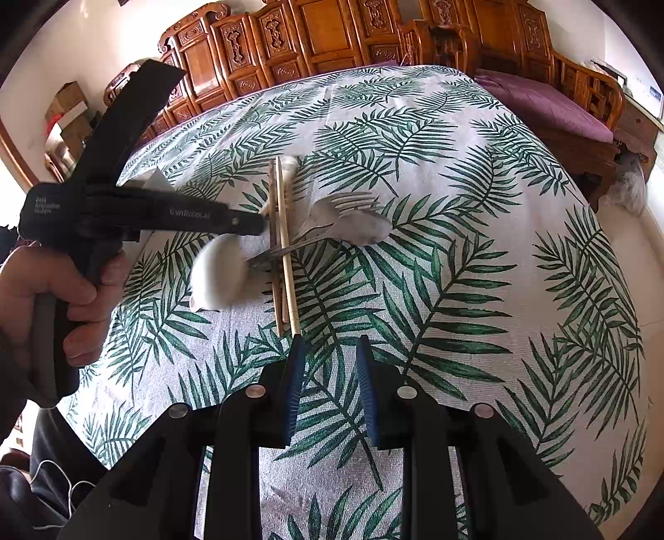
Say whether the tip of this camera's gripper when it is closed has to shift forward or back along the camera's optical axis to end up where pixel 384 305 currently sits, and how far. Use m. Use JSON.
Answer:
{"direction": "forward", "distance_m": 0.026}

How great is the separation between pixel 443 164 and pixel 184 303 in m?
0.27

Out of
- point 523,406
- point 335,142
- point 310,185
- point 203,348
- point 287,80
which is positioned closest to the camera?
point 523,406

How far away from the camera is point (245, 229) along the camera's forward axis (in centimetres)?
18.3

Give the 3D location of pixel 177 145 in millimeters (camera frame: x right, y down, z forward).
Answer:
(-373, -328, 477)

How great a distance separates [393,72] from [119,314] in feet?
2.15

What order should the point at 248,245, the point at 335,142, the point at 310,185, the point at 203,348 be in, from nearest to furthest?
the point at 203,348, the point at 248,245, the point at 310,185, the point at 335,142

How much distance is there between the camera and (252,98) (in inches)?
20.20

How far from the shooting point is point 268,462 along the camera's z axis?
118 mm

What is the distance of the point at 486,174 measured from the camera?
0.19 m

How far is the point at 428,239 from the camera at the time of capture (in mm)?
173

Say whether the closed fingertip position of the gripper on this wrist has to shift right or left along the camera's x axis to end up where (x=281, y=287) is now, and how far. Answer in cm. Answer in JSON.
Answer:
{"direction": "left", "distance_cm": 3.5}

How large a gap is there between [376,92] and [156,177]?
0.38 m

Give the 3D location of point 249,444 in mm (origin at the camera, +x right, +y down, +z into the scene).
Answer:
(-22, 45, 57)

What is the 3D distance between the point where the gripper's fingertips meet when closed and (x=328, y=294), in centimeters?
4.8

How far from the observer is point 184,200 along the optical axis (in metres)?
0.11

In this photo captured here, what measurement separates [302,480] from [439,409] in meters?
0.09

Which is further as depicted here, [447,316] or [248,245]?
[248,245]

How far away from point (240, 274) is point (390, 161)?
177mm

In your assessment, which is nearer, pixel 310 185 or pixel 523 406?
pixel 523 406

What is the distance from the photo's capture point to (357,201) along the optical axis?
206 mm

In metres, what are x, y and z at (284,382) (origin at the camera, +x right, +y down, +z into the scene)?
(-0.017, 0.037, 0.086)

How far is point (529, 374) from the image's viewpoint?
0.11 meters

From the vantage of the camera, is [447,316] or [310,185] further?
[310,185]

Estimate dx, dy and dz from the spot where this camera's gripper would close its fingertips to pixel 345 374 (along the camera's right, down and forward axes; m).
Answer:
(0.007, 0.016, 0.009)

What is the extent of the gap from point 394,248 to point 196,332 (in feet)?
0.53

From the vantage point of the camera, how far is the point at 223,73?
92.9 cm
